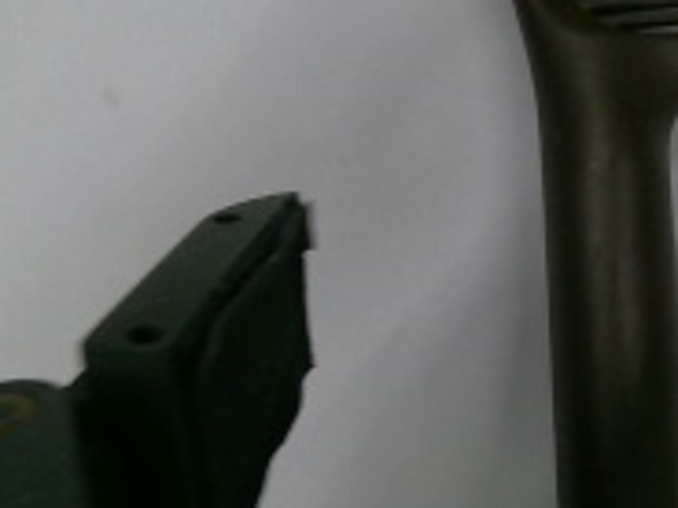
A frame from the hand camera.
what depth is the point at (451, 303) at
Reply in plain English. 131 mm from the camera.
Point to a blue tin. I don't see a blue tin.
